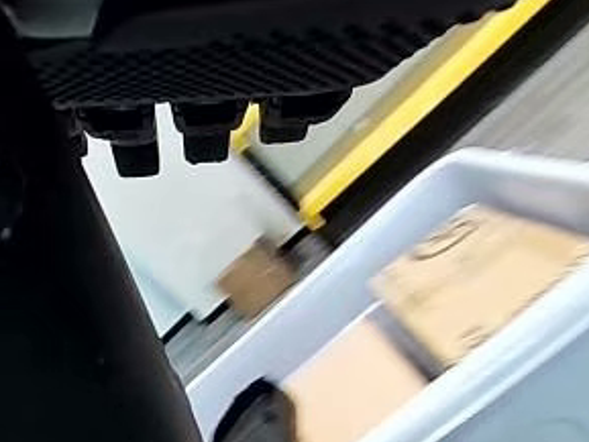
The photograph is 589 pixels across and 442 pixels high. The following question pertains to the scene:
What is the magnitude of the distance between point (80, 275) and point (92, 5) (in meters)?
0.023

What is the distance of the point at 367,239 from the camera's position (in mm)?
670

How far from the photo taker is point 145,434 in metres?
0.061

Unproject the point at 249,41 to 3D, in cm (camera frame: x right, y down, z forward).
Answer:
(-0.5, -1.7, 6.5)

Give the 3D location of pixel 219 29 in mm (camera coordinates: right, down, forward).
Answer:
(-7, -18, 61)

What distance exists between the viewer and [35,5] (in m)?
0.053

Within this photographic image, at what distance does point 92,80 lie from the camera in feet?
0.219

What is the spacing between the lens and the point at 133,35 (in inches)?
2.35

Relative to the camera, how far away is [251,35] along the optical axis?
64mm

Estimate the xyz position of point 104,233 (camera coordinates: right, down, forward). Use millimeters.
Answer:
(-19, 1, 59)

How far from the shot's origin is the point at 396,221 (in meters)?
0.668

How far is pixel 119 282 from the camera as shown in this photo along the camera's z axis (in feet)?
0.197

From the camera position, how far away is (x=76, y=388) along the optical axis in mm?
55

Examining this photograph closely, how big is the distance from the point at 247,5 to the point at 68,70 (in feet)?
0.065
